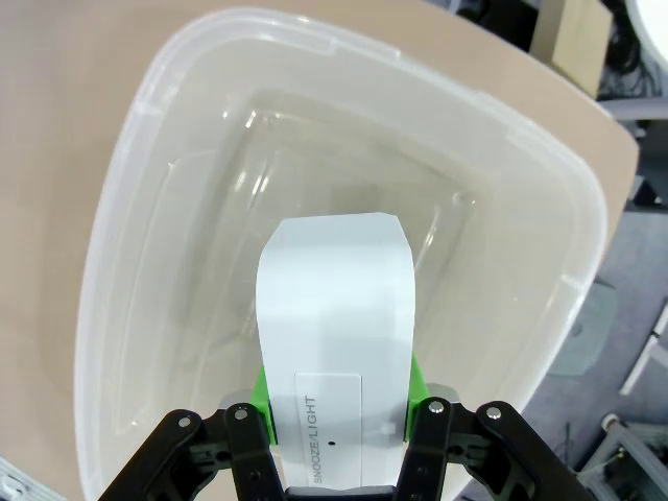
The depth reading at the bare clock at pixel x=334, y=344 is 10.5 cm.
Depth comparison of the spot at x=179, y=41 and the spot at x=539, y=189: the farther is the spot at x=539, y=189.
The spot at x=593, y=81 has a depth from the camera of 82.8 cm.
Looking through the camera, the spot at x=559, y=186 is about 14.6 cm away.
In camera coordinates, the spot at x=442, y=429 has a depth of 9.5 cm.
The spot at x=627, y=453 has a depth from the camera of 126.4 cm.
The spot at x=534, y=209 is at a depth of 17.3 cm.
